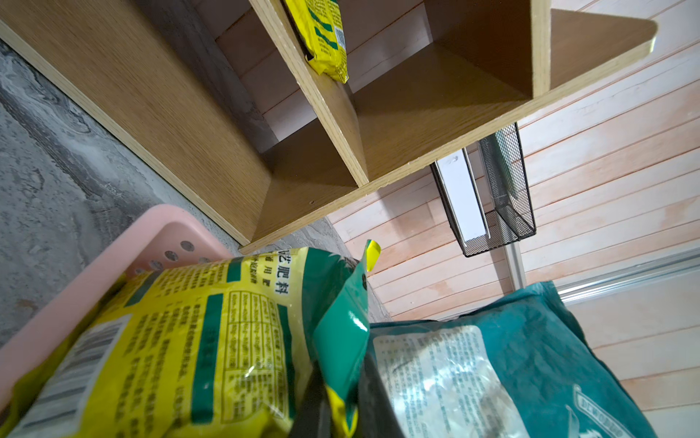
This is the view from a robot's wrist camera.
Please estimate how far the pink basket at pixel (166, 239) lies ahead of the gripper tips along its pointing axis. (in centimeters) Still 6.6 centimeters.
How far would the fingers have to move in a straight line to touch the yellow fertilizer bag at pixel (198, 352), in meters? Around 0.052 meters to the yellow fertilizer bag at pixel (198, 352).
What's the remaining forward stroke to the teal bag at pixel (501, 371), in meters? About 0.038 meters, forward only.
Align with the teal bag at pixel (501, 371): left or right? That's right.
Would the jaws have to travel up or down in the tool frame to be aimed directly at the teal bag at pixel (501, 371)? In gripper coordinates, the vertical direction toward the teal bag at pixel (501, 371) is down.
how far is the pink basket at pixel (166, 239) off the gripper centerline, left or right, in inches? Roughly 4.2 inches to the left for the pink basket at pixel (166, 239).
